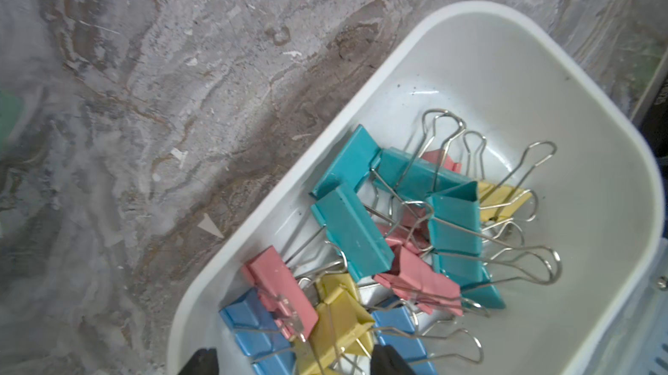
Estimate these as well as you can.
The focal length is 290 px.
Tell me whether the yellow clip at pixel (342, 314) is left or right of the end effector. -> Right
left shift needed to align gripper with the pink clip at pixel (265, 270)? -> Yep
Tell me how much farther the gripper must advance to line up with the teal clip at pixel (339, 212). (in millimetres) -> 79 mm
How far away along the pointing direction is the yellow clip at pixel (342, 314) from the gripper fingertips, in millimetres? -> 62 mm
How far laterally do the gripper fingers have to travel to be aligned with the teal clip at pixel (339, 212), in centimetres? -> Right: 2.6 cm
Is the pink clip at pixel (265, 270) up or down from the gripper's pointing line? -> Down
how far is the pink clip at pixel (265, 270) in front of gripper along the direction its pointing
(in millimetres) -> 67 mm
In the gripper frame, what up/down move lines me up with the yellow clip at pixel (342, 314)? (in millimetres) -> Down: 51 mm
